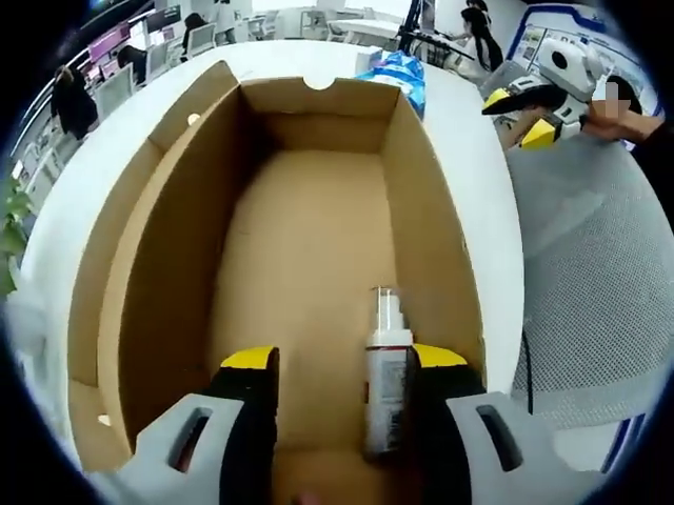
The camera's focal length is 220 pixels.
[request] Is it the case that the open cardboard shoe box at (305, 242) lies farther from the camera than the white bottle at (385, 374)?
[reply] Yes
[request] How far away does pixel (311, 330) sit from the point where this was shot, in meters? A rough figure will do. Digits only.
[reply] 0.15
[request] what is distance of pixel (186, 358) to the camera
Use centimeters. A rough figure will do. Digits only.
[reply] 11
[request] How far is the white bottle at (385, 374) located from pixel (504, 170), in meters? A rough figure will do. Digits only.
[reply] 0.35
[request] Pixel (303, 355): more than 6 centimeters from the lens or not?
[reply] Yes
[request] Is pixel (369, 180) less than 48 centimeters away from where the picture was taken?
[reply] Yes
